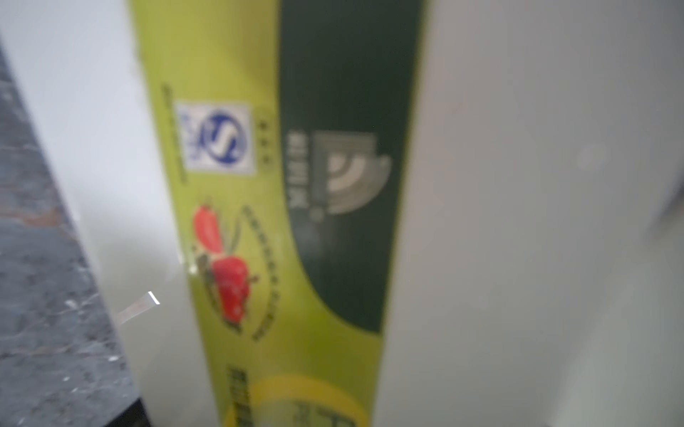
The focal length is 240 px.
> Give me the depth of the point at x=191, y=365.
Approximately 6.7 cm.
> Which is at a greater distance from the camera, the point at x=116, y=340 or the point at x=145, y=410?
It would be the point at x=116, y=340.
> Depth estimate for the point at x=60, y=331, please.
That's 8.1 cm.
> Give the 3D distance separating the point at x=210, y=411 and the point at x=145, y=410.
Approximately 1.6 cm.
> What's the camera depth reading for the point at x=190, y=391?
Around 6.8 cm.
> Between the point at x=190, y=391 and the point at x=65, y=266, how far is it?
Just about 5.3 cm.
